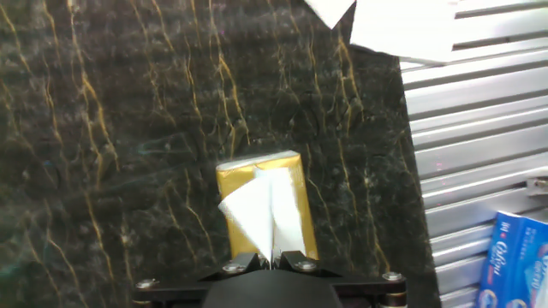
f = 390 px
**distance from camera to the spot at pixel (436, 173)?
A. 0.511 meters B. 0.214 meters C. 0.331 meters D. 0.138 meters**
A. 0.511 meters

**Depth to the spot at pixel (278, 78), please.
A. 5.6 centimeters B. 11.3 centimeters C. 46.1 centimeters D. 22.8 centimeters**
C. 46.1 centimeters

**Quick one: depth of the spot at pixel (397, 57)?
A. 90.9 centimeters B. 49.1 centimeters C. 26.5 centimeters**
B. 49.1 centimeters

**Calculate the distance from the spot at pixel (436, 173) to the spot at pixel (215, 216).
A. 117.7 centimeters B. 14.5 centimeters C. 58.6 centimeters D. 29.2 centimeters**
D. 29.2 centimeters

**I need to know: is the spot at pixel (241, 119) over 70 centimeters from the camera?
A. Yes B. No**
B. No

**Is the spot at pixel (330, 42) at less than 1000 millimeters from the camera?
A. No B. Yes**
B. Yes

